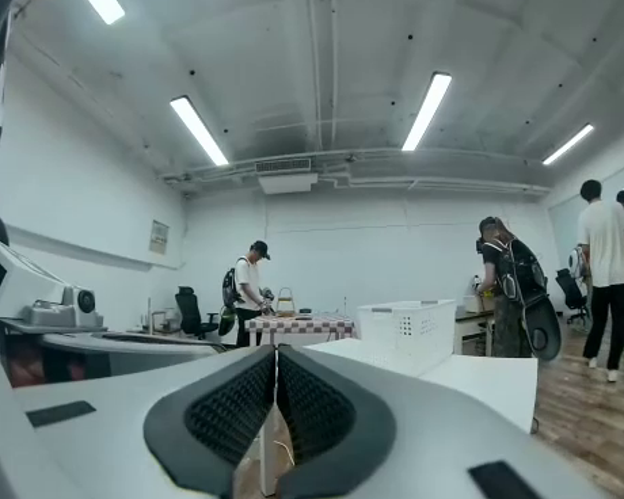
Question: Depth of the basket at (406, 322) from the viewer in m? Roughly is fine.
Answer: It's roughly 0.5 m from the lens.

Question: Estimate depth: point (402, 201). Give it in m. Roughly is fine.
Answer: 3.6 m from the camera.

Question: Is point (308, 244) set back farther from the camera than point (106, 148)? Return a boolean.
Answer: True

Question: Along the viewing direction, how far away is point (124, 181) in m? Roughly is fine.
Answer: 2.1 m.

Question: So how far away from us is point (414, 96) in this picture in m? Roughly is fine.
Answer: It's 2.4 m away.

